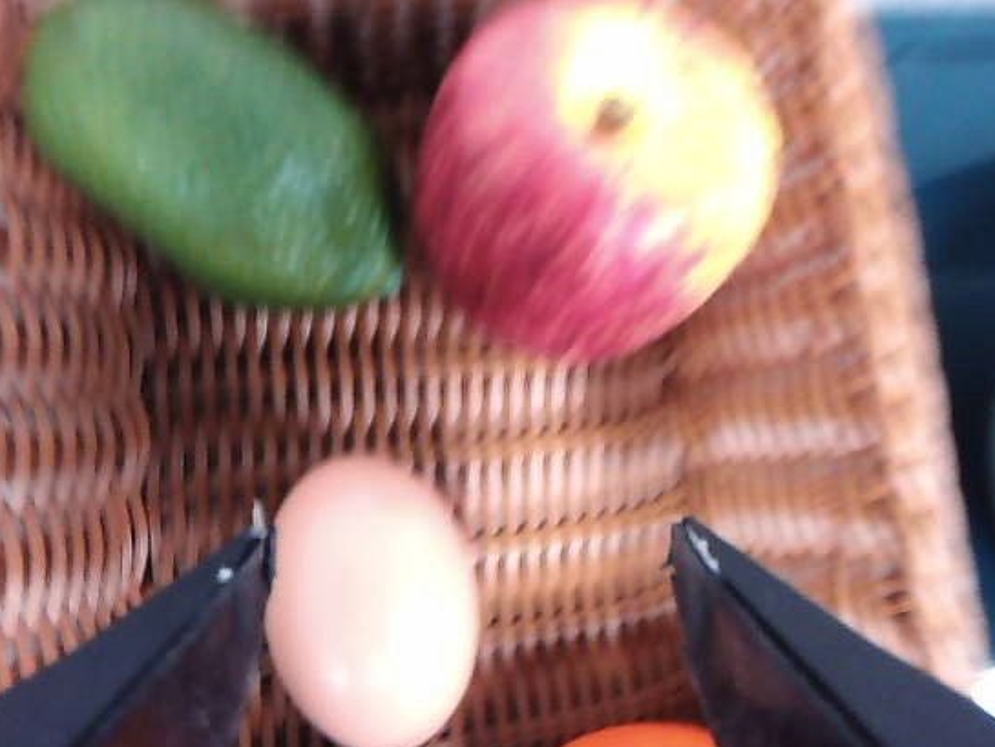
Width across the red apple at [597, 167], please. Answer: roughly 0.067 metres
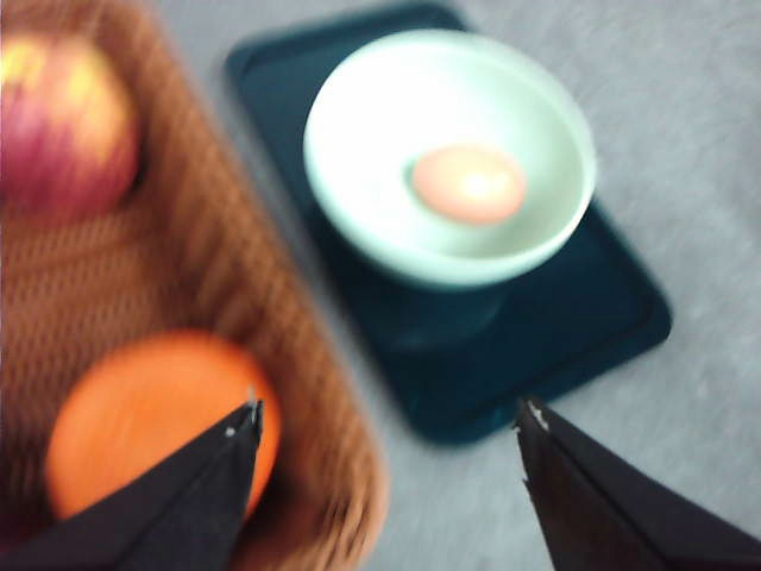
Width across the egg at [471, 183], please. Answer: roughly 0.063 metres
